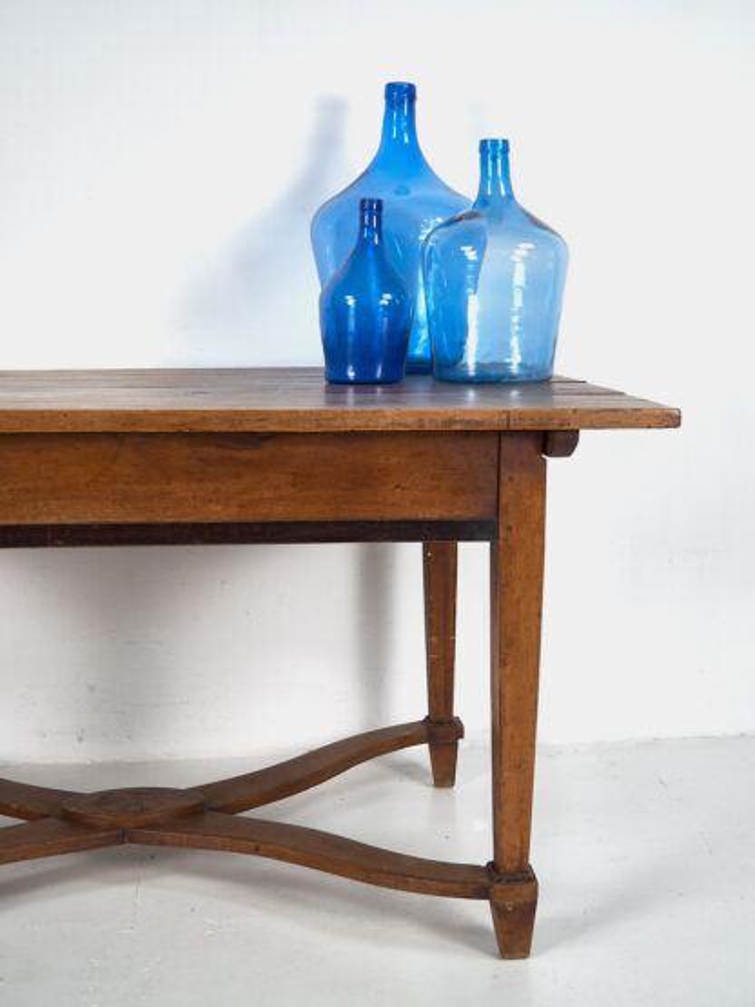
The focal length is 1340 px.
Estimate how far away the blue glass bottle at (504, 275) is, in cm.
174.0
